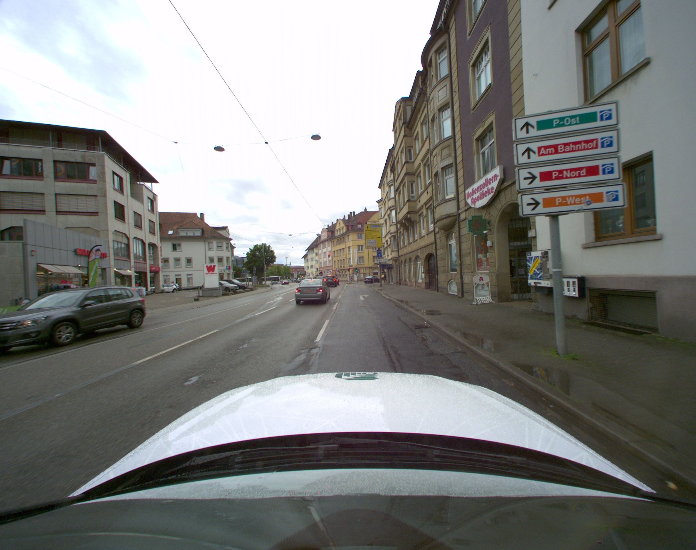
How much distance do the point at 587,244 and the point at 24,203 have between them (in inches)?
1539

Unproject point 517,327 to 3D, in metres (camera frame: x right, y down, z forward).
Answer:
(4.05, 1.31, 6.39)

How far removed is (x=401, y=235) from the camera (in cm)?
3082

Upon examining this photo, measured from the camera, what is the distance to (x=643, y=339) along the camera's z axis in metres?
4.70

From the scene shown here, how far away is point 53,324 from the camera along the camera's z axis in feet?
22.9

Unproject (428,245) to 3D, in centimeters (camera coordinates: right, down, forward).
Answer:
(564, -208, 1940)

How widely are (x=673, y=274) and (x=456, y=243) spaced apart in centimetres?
967

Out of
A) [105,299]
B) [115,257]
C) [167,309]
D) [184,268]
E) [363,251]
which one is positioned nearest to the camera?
[105,299]

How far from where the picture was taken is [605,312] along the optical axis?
20.4ft

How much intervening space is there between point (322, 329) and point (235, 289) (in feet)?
95.8

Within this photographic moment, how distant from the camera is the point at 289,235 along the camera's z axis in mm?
41373

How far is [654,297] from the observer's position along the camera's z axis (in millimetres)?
4977

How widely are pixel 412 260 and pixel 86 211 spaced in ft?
102

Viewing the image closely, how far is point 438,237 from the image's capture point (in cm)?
1714

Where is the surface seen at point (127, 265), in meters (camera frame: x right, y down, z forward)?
(-24.53, -0.83, 28.34)

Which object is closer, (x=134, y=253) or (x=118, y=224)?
(x=118, y=224)

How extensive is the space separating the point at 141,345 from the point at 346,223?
73771 mm

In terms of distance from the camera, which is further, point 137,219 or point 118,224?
point 137,219

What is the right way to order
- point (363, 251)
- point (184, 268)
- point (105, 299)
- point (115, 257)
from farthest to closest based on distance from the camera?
1. point (363, 251)
2. point (184, 268)
3. point (115, 257)
4. point (105, 299)

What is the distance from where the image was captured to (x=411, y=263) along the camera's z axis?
1027 inches

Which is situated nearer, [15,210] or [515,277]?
[515,277]

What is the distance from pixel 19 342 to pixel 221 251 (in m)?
55.1

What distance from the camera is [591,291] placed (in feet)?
20.8
